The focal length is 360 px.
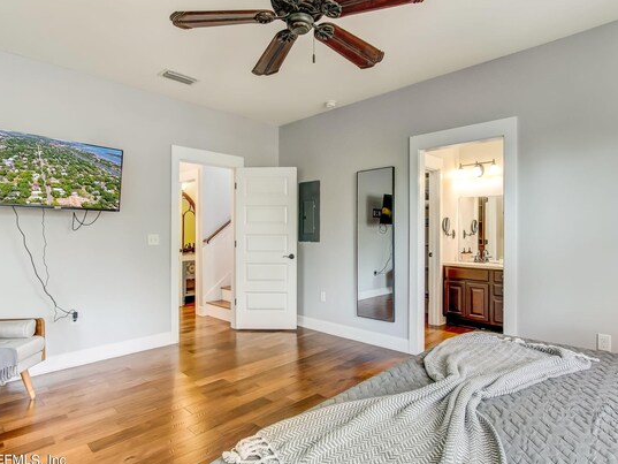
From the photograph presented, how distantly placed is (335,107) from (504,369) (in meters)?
3.48

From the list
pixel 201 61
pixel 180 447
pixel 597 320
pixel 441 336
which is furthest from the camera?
pixel 441 336

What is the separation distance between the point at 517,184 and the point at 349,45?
1.87 metres

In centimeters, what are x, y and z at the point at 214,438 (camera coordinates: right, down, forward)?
(-55, 121, 212)

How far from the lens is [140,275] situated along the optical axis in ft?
12.3

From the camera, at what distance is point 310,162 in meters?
4.69

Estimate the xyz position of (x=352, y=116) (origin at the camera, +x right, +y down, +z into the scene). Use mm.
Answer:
(503, -1324, 4219)

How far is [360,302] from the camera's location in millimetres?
4137

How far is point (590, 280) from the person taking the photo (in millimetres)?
2641

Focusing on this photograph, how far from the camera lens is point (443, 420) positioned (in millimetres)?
1133

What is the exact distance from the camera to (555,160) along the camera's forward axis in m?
2.80

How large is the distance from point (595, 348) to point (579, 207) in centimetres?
102

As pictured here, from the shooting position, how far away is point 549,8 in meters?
2.41

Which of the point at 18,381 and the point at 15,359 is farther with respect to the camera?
the point at 18,381

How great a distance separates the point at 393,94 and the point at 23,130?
3416mm

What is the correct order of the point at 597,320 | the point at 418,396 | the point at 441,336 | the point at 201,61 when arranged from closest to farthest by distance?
1. the point at 418,396
2. the point at 597,320
3. the point at 201,61
4. the point at 441,336

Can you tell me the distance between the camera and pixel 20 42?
9.31ft

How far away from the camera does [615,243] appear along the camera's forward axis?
255 cm

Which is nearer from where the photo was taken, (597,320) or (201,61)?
(597,320)

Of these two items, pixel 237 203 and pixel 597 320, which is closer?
pixel 597 320

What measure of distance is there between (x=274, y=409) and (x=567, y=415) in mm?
1775

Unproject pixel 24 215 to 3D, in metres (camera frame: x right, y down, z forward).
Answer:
(-2.39, -0.13, 3.05)

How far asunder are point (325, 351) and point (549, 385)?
8.15 feet
